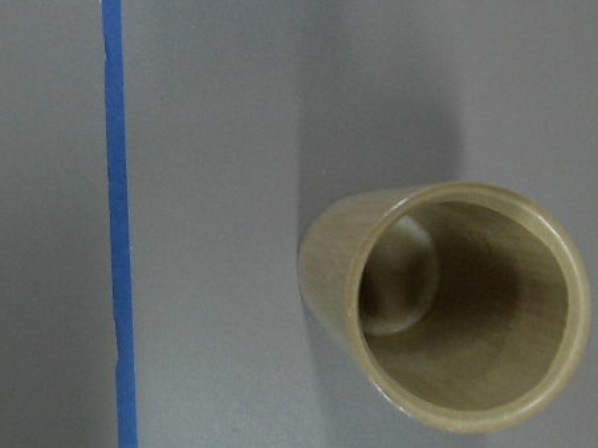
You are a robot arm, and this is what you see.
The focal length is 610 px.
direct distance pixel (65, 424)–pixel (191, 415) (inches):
2.6
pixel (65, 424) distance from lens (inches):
12.6
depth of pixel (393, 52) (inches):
13.1
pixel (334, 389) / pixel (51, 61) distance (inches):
9.1
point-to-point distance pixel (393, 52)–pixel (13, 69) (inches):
8.0
